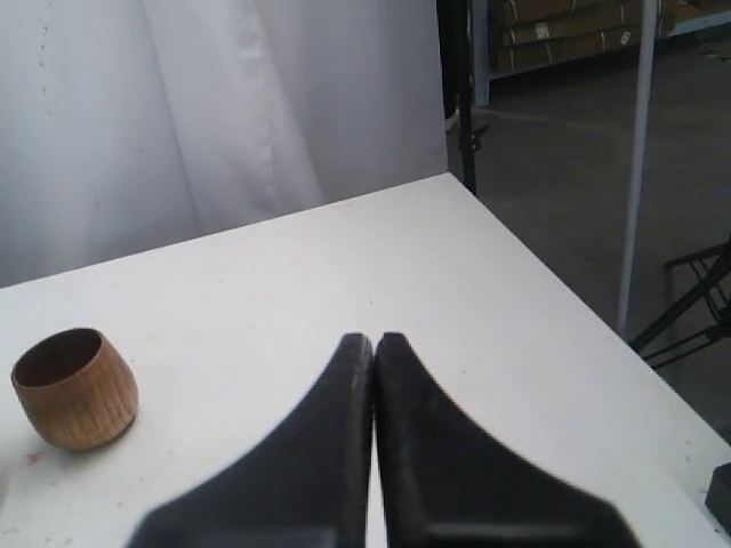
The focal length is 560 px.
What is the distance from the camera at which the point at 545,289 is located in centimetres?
54.3

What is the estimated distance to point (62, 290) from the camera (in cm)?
65.3

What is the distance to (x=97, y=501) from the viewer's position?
0.407 meters

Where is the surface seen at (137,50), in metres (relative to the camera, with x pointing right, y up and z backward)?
(-0.302, 0.267, -0.756)

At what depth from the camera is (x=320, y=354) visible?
507 mm

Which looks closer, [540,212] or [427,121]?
[427,121]

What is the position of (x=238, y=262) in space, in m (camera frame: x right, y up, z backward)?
(-0.148, -0.013, -0.659)

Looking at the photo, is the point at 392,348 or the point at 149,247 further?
the point at 149,247

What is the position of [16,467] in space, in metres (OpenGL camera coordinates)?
(-0.272, -0.169, -0.443)

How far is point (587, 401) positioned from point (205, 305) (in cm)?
37.8

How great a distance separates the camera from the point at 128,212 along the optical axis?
2.851 ft

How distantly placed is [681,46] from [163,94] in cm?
361.8

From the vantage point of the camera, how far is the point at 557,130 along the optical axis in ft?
8.877

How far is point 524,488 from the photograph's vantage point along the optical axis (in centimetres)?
6.3

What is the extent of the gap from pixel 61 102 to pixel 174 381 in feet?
1.596

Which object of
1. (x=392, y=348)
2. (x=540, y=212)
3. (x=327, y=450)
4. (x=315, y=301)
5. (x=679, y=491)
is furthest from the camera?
(x=540, y=212)

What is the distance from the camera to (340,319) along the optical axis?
1.789ft

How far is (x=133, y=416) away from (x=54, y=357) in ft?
0.260

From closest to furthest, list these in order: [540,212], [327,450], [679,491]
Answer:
[327,450] < [679,491] < [540,212]

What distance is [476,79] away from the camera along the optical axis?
3177mm

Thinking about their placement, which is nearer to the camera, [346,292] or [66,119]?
[346,292]

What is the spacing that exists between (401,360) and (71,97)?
2.665 ft

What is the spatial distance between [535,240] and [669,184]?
626mm
